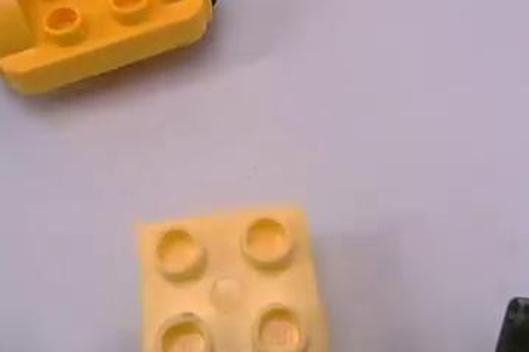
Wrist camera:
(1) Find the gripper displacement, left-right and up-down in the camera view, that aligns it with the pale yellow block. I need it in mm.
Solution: 3 millimeters right and 4 millimeters up.
